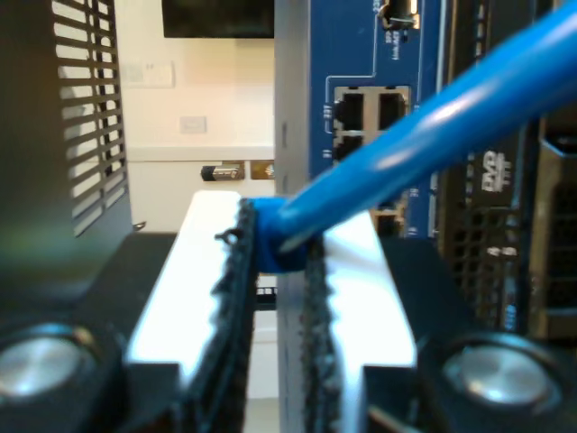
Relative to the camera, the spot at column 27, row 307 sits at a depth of 32.1 cm.
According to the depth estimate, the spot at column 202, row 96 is 254.1 cm from the camera.
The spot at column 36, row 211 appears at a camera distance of 33.8 cm.
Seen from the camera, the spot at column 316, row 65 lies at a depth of 18.6 cm.
